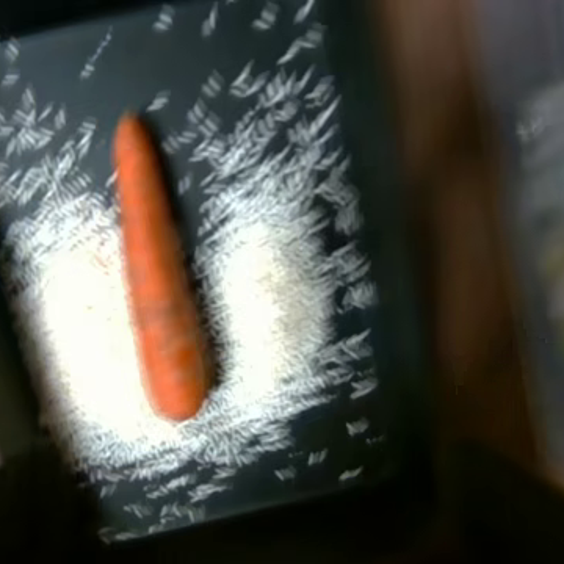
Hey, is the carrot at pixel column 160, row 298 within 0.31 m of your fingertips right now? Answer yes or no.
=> Yes.
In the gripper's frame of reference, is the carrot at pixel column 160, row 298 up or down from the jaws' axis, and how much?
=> Down: 0.033 m.
